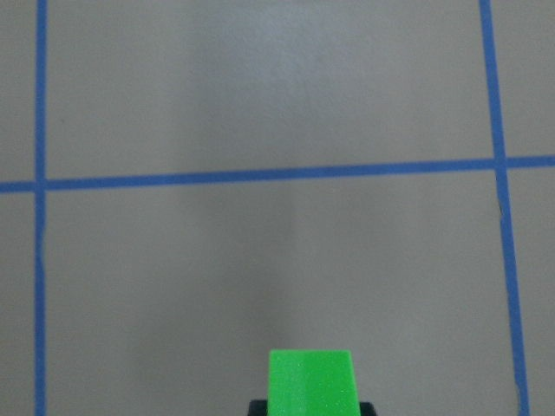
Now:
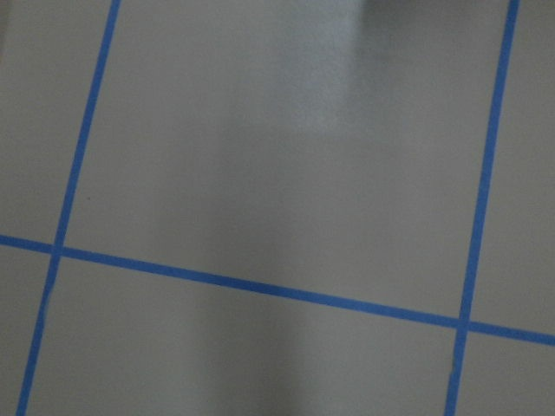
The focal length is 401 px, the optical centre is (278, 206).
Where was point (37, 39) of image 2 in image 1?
out of view
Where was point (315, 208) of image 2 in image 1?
[314, 77]
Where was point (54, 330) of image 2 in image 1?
[55, 273]
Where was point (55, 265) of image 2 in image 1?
[42, 202]
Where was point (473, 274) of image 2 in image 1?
[497, 108]
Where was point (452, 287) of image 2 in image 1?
[478, 127]
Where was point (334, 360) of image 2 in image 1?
[371, 233]
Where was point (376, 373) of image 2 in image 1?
[420, 236]
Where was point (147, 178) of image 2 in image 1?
[124, 86]
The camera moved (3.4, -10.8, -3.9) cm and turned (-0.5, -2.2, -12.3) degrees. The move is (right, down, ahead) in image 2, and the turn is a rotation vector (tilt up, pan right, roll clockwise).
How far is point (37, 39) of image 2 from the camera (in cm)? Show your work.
Same point in image 1: out of view, so can't triangulate
Depth ~ 41.9 cm
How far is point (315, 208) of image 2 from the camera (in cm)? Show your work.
Same point in image 1: (314, 77)
Lens distortion: small
Without the rotation = (314, 77) rotated by (0.5, 2.2, 12.3) degrees = (357, 85)
Shift in y = 85 - 208 = -123 px
Pixels from centre = 85 - 206 = -121 px
Depth = (focal length * move down - pixels from centre * move ahead) / shift = (401 * (-10.8) - (-121) * (-3.9)) / (-123) = (-4330.8 - 471.9) / (-123) = -4802.7 / (-123) = 39.0 cm
